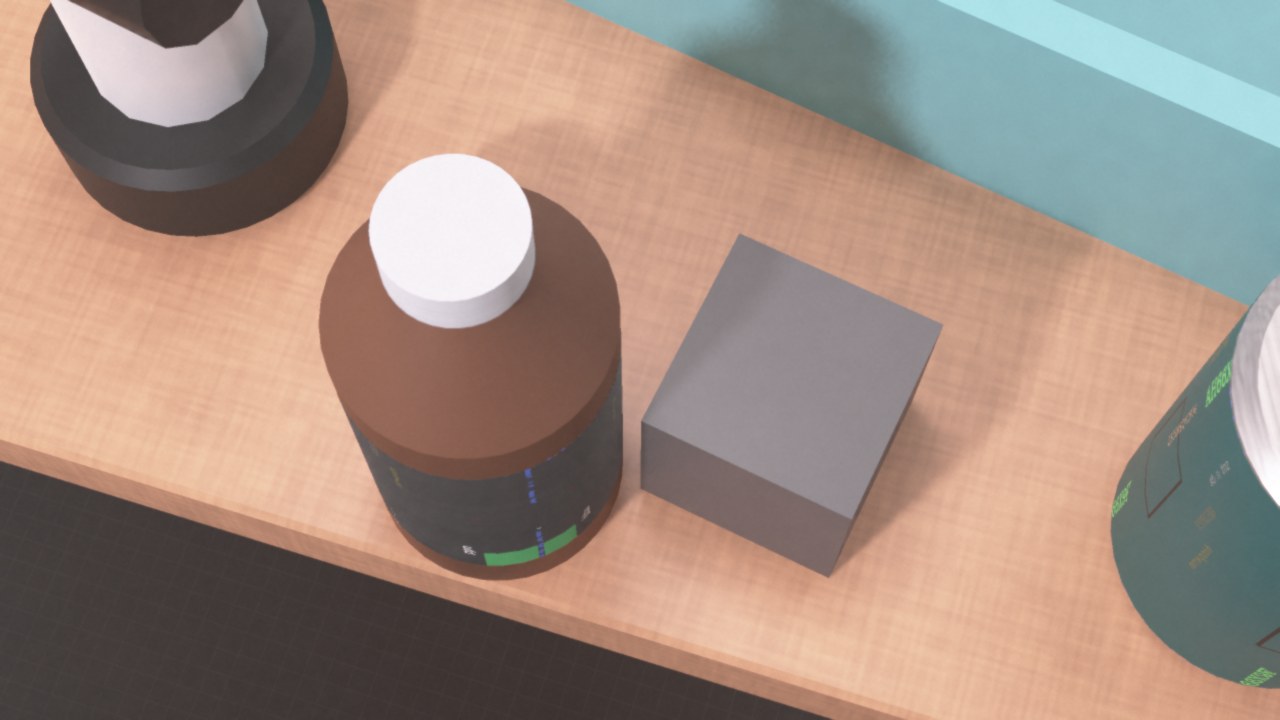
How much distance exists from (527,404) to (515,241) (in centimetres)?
4.0

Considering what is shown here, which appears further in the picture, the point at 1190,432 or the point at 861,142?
the point at 861,142

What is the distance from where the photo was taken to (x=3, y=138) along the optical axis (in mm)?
511

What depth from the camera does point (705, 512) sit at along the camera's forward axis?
1.532ft

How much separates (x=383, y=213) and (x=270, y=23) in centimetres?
15.6

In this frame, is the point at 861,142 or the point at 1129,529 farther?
the point at 861,142

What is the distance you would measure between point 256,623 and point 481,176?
112.3 cm

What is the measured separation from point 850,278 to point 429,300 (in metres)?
0.181

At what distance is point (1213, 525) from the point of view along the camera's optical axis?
395 millimetres

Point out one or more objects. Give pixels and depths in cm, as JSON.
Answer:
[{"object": "cube", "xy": [783, 403], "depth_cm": 42.8}]

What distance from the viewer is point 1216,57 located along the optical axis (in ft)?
1.697

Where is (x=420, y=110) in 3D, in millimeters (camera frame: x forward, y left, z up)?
(514, 60, 68)

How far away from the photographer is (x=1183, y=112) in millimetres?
432

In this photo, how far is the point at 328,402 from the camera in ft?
1.586

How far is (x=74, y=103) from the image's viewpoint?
475 mm

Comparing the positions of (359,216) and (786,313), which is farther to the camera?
(359,216)

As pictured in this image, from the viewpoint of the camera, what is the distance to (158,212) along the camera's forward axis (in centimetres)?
48.3

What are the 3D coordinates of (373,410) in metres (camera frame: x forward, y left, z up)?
(0.375, 0.053, -0.010)
